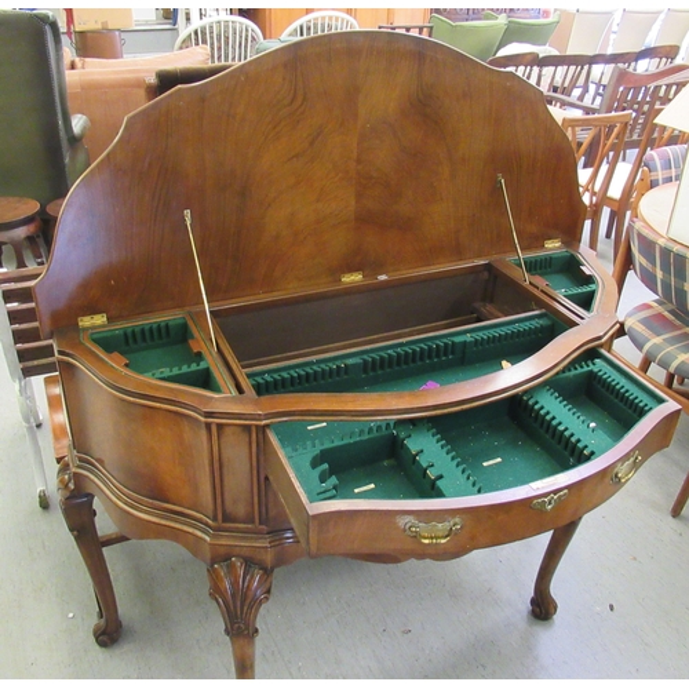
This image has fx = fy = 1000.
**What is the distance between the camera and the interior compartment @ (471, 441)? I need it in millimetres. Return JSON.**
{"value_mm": 1865}

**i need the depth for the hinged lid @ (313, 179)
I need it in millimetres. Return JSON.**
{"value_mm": 1946}

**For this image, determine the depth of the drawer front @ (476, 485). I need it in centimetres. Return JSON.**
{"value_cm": 167.2}

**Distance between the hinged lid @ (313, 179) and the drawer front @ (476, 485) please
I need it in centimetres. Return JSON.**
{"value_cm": 68.3}

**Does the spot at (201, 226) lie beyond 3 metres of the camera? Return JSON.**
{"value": false}

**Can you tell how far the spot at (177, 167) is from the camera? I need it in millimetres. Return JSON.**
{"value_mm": 1813}

